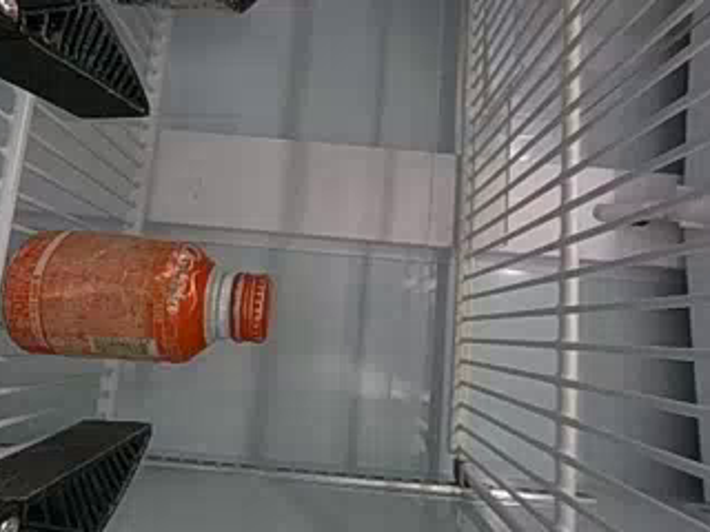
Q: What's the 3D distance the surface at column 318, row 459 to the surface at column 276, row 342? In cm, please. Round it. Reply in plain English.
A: Approximately 10 centimetres.
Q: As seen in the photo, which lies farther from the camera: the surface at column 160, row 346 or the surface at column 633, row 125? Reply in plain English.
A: The surface at column 633, row 125 is more distant.
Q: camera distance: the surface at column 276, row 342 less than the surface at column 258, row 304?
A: No
